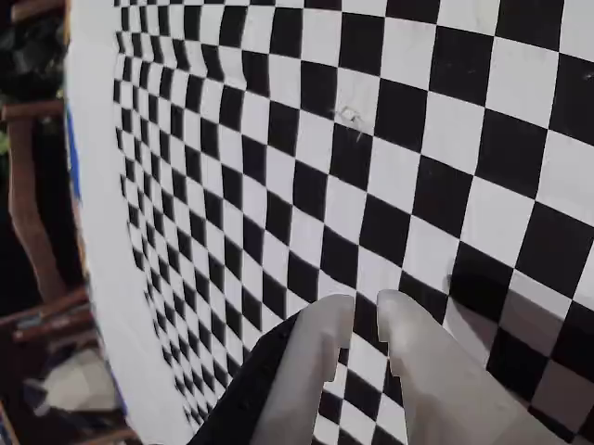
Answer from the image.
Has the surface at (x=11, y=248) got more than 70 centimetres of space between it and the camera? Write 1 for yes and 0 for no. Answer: 1
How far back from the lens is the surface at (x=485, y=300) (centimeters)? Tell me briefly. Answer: Somewhere near 14.4 centimetres.
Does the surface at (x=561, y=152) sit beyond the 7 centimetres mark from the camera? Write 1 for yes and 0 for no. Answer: 1
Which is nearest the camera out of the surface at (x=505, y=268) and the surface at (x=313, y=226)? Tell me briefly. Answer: The surface at (x=505, y=268).
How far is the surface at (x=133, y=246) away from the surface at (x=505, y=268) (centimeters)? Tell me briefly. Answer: About 34.5 centimetres.
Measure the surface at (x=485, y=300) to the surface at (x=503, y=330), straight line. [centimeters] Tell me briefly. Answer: approx 1.1 centimetres
